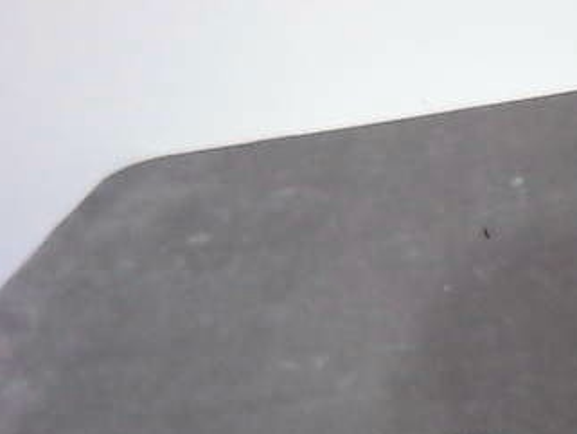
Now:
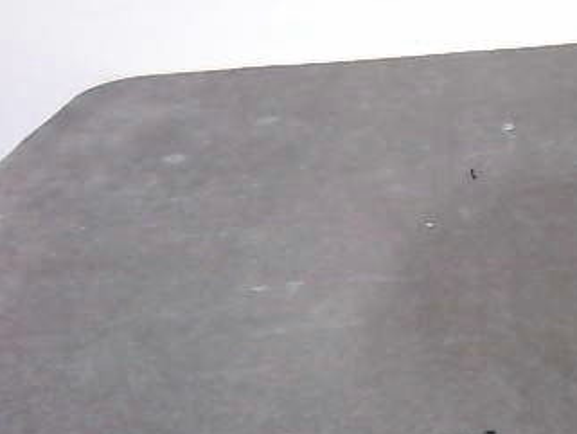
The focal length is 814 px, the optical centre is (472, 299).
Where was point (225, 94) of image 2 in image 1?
[243, 168]
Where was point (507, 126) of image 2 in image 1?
[517, 181]
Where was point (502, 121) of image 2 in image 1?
[512, 176]
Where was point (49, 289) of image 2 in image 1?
[86, 379]
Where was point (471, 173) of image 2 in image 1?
[485, 232]
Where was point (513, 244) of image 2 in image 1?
[529, 303]
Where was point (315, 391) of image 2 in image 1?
out of view
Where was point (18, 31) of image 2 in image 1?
[42, 123]
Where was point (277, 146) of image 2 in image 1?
[295, 218]
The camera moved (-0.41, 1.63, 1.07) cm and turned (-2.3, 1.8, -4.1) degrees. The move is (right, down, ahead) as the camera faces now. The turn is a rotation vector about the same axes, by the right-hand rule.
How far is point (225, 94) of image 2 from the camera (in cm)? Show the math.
Match in image 1: (243, 168)
Lens distortion: small
With the camera's turn undone = (243, 168) rotated by (2.3, -1.8, 4.1) degrees = (225, 116)
Shift in y = 116 - 94 = 22 px
Pixels from centre = 116 - 299 = -183 px
Depth = (focal length · move down - pixels from centre · move ahead) / shift = (814 · 1.63 - (-183) · 1.07) / 22 = (1326.82 - (-195.81)) / 22 = 1522.63 / 22 = 69.2 cm
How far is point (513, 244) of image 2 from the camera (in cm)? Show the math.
Match in image 1: (529, 303)
Lens distortion: small
With the camera's turn undone = (529, 303) rotated by (2.3, -1.8, 4.1) degrees = (504, 274)
Shift in y = 274 - 244 = 30 px
Pixels from centre = 274 - 299 = -25 px
Depth = (focal length · move down - pixels from centre · move ahead) / shift = (814 · 1.63 - (-25) · 1.07) / 30 = (1326.82 - (-26.75)) / 30 = 1353.57 / 30 = 45.1 cm
